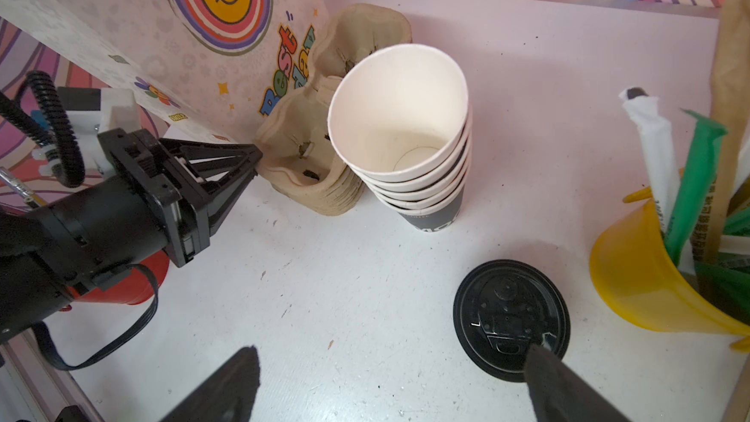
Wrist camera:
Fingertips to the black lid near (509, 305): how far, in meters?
Distance is 0.199 meters.
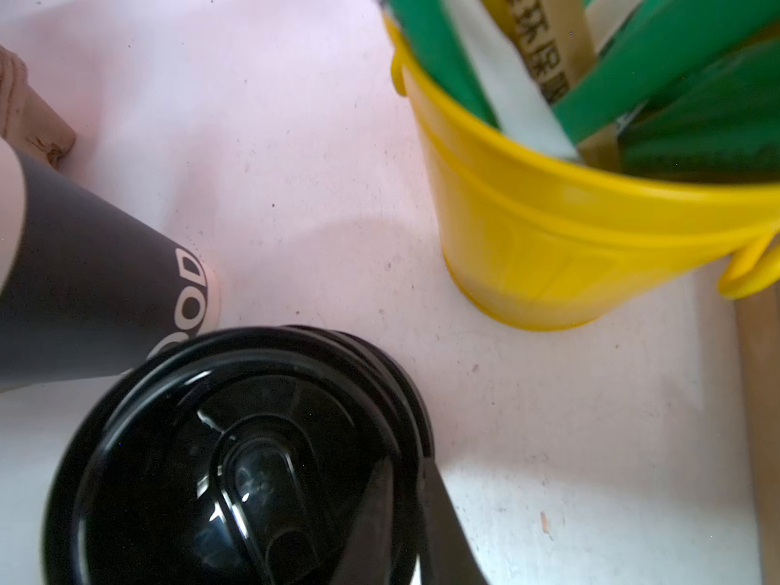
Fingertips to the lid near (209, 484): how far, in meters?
Distance is 0.062 meters.
